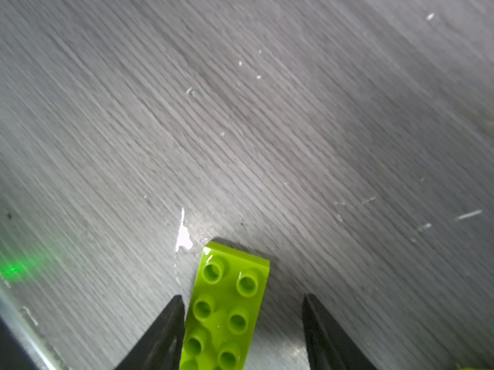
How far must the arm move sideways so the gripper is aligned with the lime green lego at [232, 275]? Left: 8 millimeters.
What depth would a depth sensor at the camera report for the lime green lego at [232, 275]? 90 millimeters.
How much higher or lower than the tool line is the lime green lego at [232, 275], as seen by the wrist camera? Up: 15 millimeters.
